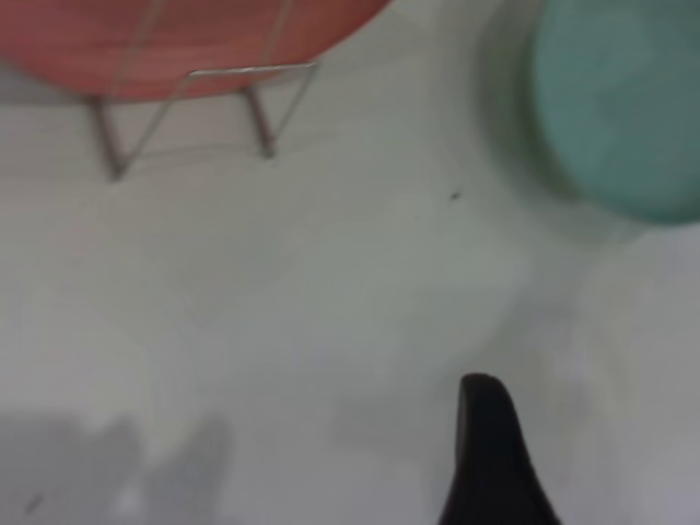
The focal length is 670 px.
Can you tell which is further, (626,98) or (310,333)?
(626,98)

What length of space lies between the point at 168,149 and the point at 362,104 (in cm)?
12.8

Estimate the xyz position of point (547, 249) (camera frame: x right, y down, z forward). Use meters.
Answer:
(0.130, -0.014, 0.462)

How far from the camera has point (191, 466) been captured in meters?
0.325

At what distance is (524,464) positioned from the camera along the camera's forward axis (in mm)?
95

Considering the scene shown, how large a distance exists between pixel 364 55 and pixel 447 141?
78 mm

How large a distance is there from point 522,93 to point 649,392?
0.230m

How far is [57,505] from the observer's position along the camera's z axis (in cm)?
29.6

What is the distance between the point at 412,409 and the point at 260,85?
0.208 m

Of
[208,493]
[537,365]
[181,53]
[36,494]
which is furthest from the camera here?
[537,365]

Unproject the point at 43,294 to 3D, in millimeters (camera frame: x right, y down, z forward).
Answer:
(-146, 11, 314)

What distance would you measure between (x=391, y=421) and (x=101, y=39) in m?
0.248

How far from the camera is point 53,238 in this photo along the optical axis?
321 millimetres

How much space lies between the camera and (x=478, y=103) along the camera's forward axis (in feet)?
1.529

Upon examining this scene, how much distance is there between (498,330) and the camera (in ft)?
1.400

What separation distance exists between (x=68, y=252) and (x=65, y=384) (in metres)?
0.063

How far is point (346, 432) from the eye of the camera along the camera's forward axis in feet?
1.194

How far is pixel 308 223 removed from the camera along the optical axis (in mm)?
385

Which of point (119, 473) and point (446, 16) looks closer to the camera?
point (119, 473)

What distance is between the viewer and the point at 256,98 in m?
0.388

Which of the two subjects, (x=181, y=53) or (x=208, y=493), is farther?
(x=181, y=53)

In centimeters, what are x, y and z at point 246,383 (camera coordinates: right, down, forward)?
(-5.7, 5.8, 34.6)

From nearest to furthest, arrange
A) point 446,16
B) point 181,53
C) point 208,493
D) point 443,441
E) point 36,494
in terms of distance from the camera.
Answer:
point 36,494 → point 208,493 → point 181,53 → point 443,441 → point 446,16
